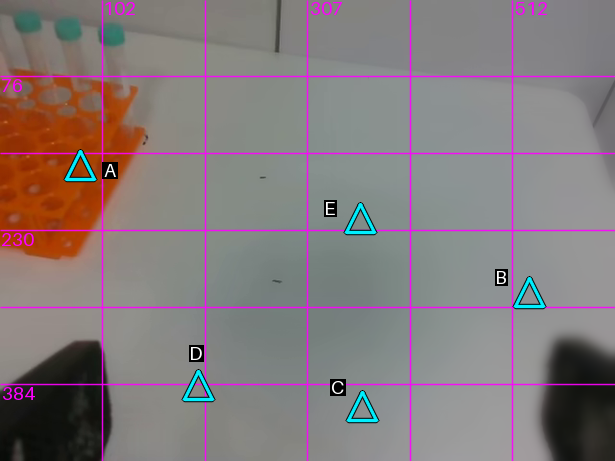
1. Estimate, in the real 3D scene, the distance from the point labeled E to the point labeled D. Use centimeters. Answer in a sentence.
The real-world distance between the point labeled E and the point labeled D is approximately 21.2 centimetres.
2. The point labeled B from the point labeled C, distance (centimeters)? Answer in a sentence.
The vector from the point labeled B to the point labeled C has a length of 18.2 centimetres.
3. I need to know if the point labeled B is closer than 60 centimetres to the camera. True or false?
True.
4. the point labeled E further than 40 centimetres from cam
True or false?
True.
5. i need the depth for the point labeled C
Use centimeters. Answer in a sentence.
The distance from the camera to the point labeled C is 41.0 centimetres.
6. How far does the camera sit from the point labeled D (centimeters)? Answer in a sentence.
In camera coordinates, the point labeled D has a depth of 41.0 centimetres.
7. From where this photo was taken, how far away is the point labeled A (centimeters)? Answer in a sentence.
The point labeled A appears at a camera distance of 47.6 centimetres.
